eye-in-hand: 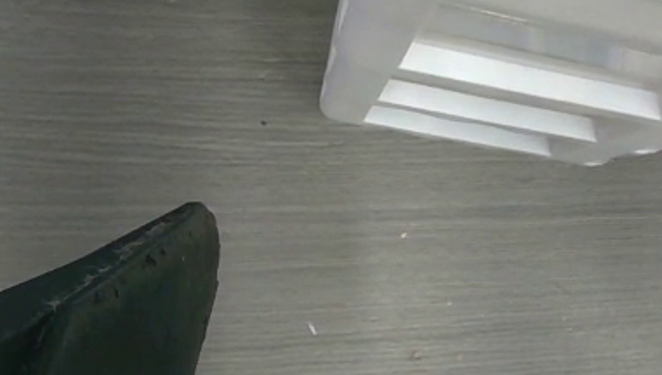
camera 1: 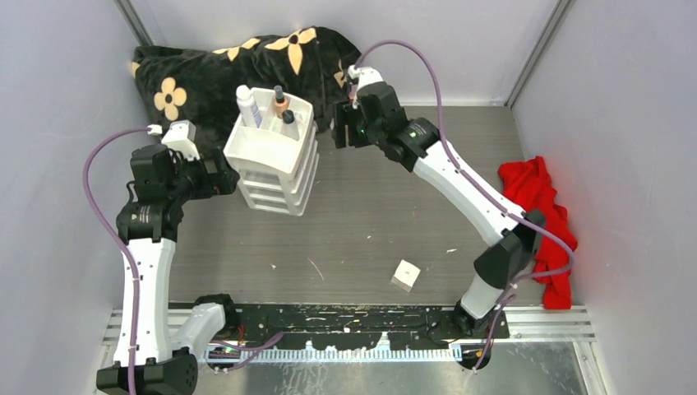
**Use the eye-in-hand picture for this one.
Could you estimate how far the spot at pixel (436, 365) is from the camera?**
around 41.5 cm

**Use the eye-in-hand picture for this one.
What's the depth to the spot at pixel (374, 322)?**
around 41.5 cm

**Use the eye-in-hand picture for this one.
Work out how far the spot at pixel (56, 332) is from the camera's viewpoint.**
around 9.5 cm

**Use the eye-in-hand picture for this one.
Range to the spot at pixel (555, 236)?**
around 42.3 cm

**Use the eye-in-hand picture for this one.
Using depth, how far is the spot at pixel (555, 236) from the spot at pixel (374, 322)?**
around 11.4 cm

